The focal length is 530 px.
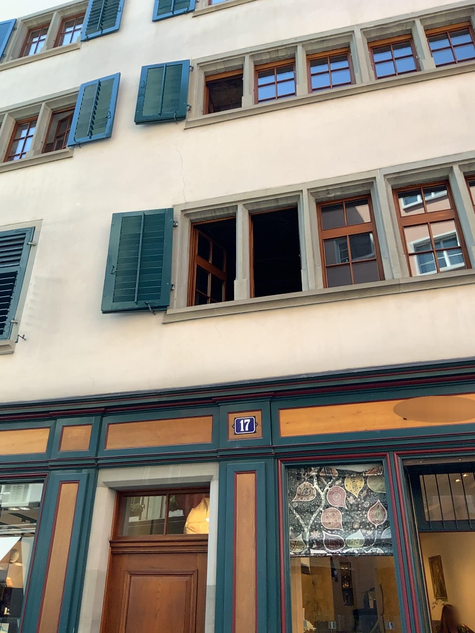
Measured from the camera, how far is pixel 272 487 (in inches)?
179

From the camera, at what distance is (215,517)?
457 centimetres

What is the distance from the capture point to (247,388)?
4.88 metres

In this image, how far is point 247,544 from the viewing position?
434cm

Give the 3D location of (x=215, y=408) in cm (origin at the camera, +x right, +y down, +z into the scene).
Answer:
(-22, 87, 493)

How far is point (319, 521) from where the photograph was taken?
443 centimetres

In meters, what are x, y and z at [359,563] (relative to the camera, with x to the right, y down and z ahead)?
(0.96, 2.00, 4.24)

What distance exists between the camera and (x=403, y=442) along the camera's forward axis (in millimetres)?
4387

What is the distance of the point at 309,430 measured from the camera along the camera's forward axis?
15.3 ft

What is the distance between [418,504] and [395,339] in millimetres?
1423

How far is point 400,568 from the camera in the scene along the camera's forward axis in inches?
157

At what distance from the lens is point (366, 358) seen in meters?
4.84

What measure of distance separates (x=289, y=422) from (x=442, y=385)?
1345mm

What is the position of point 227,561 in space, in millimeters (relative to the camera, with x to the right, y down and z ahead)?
(-90, 2028, 4352)
